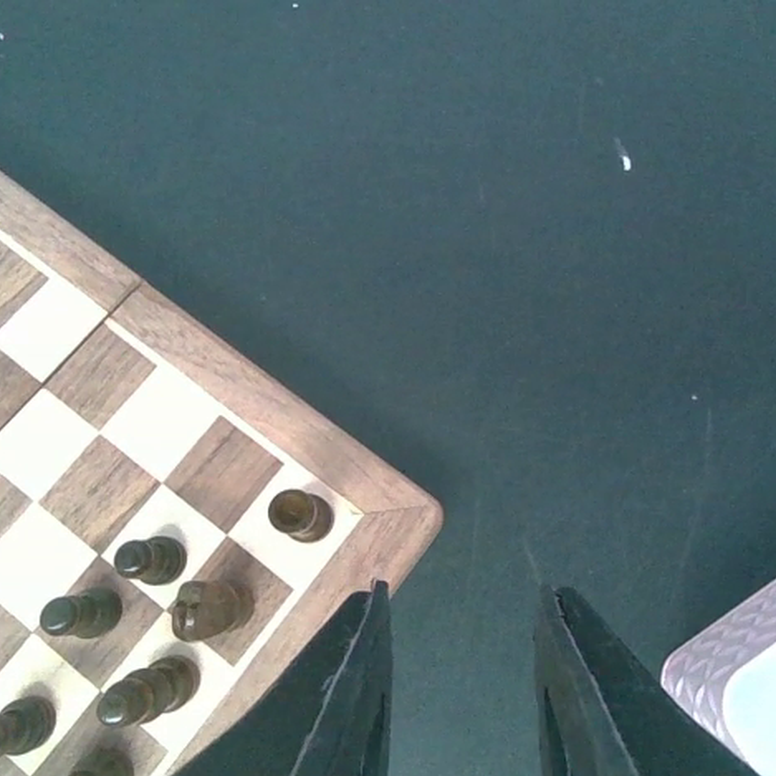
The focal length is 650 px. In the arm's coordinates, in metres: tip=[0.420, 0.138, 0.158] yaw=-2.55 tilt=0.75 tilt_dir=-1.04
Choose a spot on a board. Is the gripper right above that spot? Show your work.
Board: at (93, 421)
Where the gripper would land: (441, 609)
Offset right in the image ≈ -0.123 m
Offset up in the image ≈ 0.064 m
Image right, in the arm's axes = (cos(yaw), sin(yaw)) = (cos(-2.55), sin(-2.55)) = (-0.830, -0.558)
Image up, in the arm's axes = (-sin(yaw), cos(yaw)) = (0.558, -0.830)
Move = offset right · image right + offset up · image up = -0.123 · (-0.830, -0.558) + 0.064 · (0.558, -0.830) = (0.138, 0.016) m
Goal = tip + move = (0.420, 0.138) + (0.138, 0.016) = (0.558, 0.154) m
Length of the move = √(0.138² + 0.016²) = 0.139 m
Lined up (within 0.02 m)? 0.139 ≥ 0.02, so no
